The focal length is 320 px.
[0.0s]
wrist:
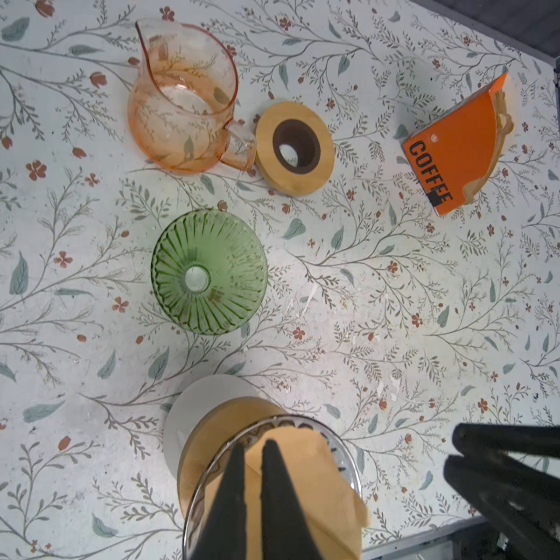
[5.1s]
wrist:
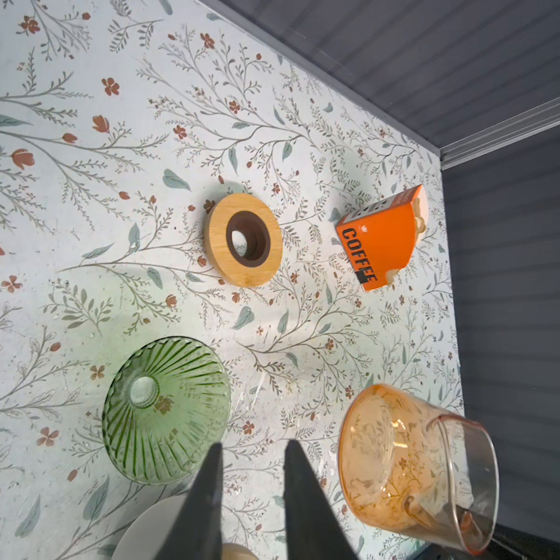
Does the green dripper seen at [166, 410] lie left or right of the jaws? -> left
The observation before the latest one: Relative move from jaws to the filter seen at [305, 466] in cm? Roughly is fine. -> right 3, down 8 and forward 6
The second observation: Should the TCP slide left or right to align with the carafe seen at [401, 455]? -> right
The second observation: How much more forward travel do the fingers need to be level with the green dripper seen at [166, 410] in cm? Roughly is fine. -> 15
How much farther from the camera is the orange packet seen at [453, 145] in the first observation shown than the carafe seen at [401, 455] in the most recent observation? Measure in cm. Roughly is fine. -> 17
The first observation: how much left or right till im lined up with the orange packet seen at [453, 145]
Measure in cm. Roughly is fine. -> right 25
